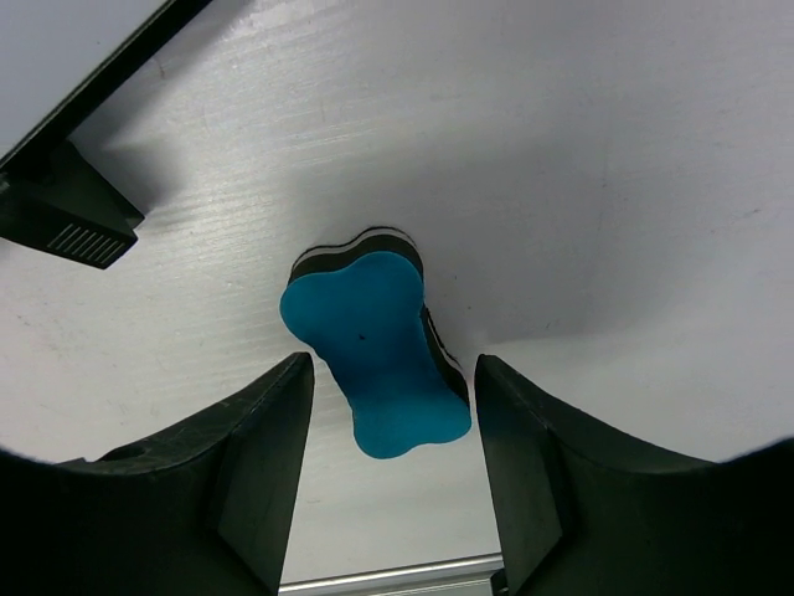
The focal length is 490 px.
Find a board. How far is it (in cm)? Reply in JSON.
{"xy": [68, 217], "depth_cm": 10.5}
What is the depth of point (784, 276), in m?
0.147
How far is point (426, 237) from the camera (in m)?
0.140
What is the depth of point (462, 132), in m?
0.125
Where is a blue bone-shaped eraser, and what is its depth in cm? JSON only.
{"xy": [376, 360], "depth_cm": 13.4}
